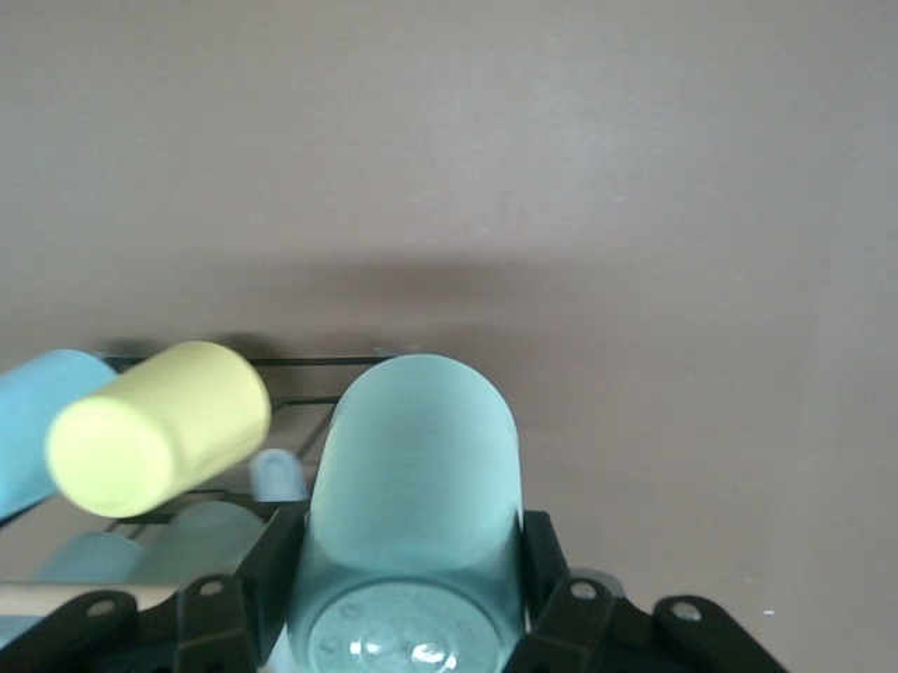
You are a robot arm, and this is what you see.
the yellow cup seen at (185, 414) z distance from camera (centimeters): 25
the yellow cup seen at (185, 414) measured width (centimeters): 6
